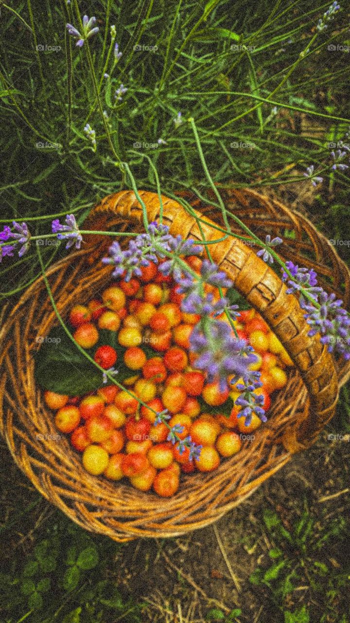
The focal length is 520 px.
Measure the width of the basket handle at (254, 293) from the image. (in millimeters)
30 mm
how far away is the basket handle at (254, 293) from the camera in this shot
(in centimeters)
39.9 cm
